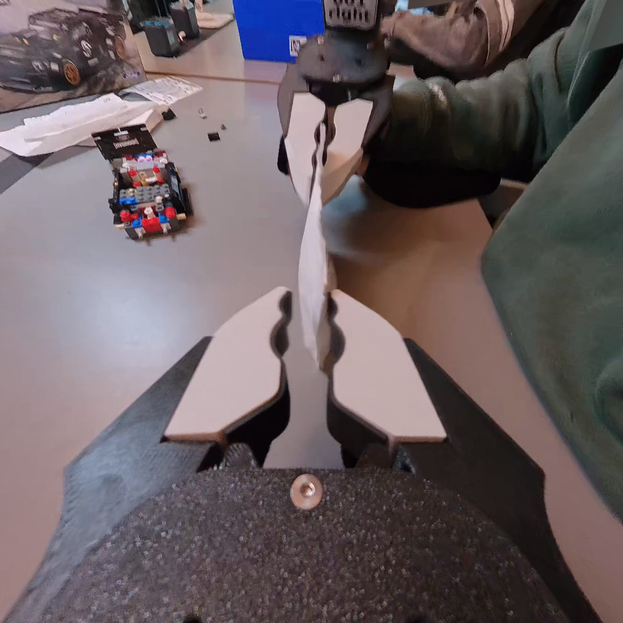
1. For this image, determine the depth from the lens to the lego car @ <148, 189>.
roughly 27.1 centimeters
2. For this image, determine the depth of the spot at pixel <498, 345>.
roughly 21.5 centimeters
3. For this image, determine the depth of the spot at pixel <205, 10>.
roughly 98.7 centimeters
